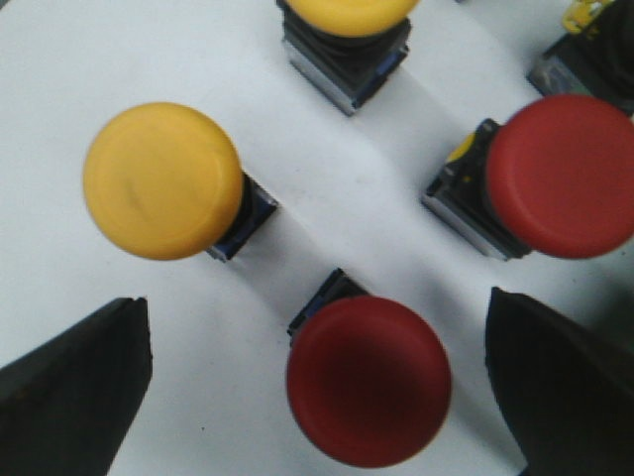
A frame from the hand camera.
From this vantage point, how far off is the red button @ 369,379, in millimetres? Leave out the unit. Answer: 114
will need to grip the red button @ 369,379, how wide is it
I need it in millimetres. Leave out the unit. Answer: 40
